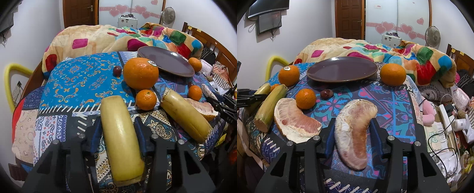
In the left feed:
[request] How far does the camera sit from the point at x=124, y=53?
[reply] About 27.4 cm.
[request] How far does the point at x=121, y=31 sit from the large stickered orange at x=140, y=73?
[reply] Straight line: 87.1 cm.
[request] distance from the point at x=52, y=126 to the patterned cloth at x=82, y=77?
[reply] approx 12.4 cm
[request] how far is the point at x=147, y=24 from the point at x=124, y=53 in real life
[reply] Somewhere around 98.2 cm.
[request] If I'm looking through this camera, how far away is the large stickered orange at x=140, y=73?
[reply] 13.6 cm from the camera.
